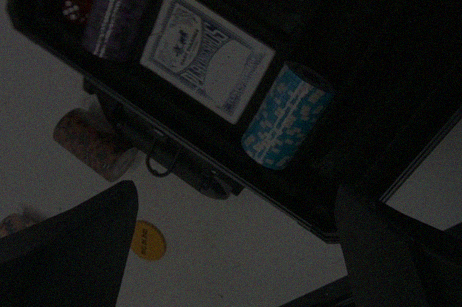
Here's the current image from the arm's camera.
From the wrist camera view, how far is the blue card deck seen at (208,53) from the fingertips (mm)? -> Around 149 millimeters to the blue card deck seen at (208,53).
